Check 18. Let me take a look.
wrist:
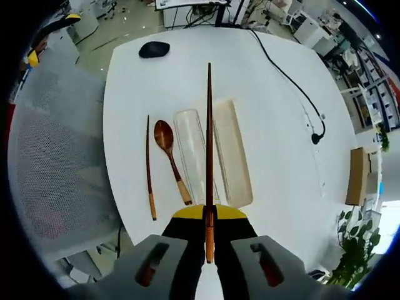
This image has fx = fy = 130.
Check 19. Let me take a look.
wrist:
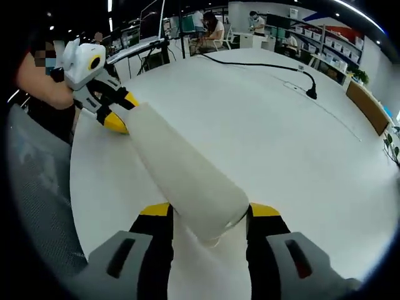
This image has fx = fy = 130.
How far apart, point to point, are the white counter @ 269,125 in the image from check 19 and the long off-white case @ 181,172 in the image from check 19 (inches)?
Estimated: 6.6 inches.
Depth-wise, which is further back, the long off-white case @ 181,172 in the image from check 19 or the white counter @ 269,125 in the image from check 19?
The white counter, I'd say.
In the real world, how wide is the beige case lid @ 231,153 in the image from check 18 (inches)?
I'd put it at 2.3 inches.
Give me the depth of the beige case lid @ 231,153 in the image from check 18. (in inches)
About 11.0 inches.
